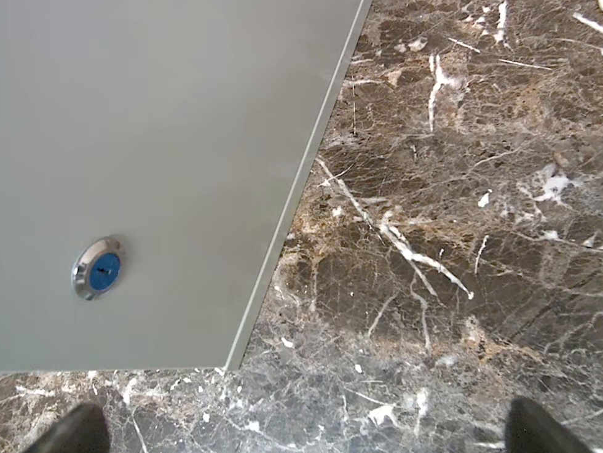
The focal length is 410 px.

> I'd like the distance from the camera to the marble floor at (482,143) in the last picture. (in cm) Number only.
32.1
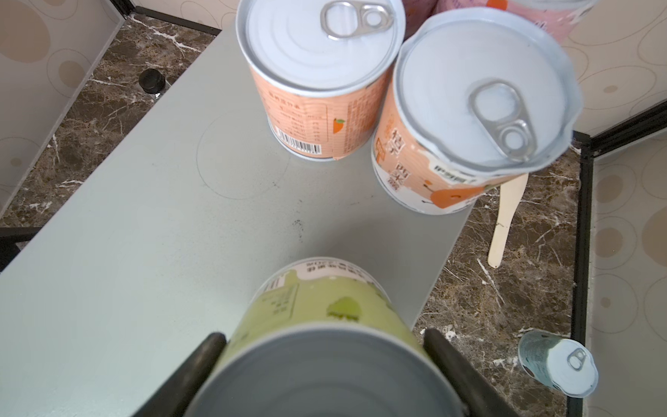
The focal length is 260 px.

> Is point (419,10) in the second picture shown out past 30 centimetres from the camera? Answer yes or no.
No.
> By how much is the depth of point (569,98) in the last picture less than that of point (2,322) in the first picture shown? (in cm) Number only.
4.8
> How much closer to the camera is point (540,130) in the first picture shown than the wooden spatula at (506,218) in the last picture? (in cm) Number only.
21.2
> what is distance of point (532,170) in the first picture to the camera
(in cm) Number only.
30.4
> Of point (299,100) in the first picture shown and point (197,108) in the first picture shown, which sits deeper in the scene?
point (299,100) in the first picture shown
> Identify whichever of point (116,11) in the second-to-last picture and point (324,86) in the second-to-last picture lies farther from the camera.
point (324,86) in the second-to-last picture
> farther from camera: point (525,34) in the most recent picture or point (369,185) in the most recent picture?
point (369,185) in the most recent picture
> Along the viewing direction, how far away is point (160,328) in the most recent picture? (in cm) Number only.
13.8
